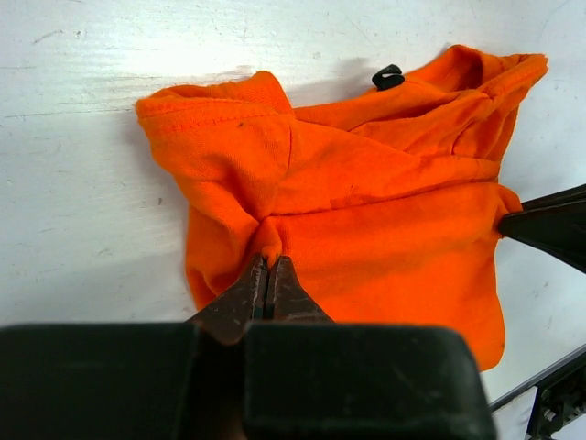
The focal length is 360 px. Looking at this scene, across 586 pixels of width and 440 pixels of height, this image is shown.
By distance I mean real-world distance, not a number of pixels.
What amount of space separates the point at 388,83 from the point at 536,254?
24.8 centimetres

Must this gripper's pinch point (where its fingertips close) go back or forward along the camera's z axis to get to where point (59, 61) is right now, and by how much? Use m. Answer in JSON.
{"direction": "back", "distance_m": 0.019}

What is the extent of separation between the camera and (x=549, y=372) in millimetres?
389

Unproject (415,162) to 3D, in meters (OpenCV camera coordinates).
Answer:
(0.074, -0.035, 0.205)

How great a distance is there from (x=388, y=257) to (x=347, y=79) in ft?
0.314

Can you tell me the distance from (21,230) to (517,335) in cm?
39.4

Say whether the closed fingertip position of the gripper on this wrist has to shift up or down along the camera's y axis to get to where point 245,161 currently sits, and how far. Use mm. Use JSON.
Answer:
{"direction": "up", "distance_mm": 40}

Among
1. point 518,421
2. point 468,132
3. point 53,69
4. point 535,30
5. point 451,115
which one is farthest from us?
point 518,421

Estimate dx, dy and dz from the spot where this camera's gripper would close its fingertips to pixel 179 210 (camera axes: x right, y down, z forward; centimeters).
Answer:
(-4.4, -2.3, 1.5)

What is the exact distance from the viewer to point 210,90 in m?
0.143

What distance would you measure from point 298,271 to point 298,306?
7.3 centimetres

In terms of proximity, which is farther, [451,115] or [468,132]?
[468,132]

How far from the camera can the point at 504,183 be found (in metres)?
0.276

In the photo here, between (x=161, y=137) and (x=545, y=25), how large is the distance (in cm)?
28.6

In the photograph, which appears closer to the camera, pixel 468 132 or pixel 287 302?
pixel 287 302

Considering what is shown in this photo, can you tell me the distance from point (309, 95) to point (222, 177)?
0.073 m

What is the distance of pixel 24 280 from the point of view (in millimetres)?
141

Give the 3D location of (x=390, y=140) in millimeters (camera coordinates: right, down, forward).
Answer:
(56, -44, 192)

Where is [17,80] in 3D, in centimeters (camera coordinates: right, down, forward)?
(-9.5, -5.1, 12.7)

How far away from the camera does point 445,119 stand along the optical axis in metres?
0.193

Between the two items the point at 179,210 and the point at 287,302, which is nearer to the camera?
the point at 287,302

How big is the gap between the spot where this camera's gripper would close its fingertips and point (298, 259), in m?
0.015

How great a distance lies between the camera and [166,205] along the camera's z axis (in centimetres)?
16.1

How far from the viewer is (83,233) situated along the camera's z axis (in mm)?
147

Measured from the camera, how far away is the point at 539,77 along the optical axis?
0.205 meters

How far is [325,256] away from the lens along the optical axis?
16.7cm

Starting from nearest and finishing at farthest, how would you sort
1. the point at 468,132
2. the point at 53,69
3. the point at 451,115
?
the point at 53,69 → the point at 451,115 → the point at 468,132
